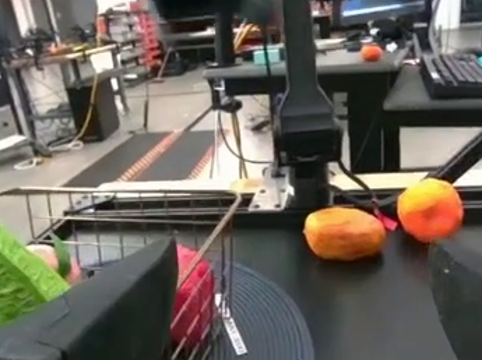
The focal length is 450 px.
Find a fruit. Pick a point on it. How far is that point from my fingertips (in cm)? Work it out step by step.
Where the fingertips would meet: pixel (305, 257), depth ≈ 11.0 cm
Fruit: pixel (345, 235), depth ≈ 50.6 cm
Ahead = object depth - fingertip depth = 50.6 - 11.0 = 39.6 cm
Right of the fingertips ≈ 8.1 cm
Down from the fingertips ≈ 4.4 cm
Total distance = √(ahead² + right² + down²) = √(39.6² + 8.1² + 4.4²) = 40.7 cm
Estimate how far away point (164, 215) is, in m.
0.65
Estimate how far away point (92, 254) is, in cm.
58.2
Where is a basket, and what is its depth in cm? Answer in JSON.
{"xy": [106, 222], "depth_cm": 66.1}
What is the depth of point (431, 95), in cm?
93.5
